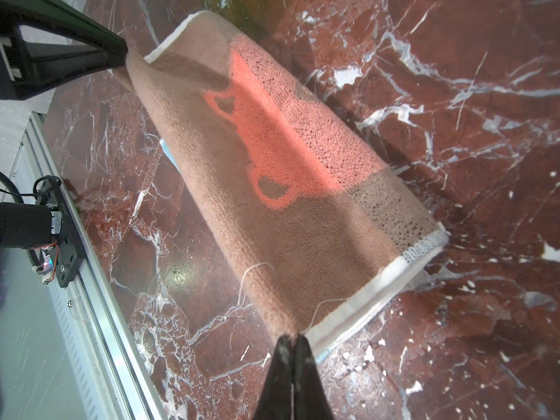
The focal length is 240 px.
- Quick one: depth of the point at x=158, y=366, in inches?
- 10in
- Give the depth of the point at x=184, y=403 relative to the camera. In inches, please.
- 9in
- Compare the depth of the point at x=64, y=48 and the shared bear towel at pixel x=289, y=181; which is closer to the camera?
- The shared bear towel at pixel x=289, y=181
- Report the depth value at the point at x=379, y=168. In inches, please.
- 6in
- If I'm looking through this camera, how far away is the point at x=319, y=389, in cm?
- 7cm
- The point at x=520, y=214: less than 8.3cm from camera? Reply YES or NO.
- NO
